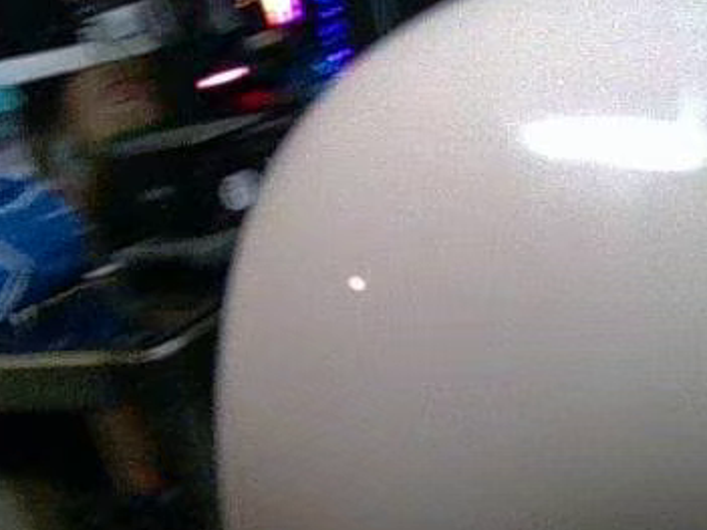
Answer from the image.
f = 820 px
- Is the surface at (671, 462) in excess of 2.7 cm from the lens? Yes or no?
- yes
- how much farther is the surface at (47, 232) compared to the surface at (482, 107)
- 98.1 cm
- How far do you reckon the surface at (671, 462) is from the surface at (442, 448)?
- 1.7 cm
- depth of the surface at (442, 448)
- 6.4 cm
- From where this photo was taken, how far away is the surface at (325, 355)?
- 7.1 cm
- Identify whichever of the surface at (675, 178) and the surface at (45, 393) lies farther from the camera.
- the surface at (45, 393)
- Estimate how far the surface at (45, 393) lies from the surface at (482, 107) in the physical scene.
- 86.4 cm
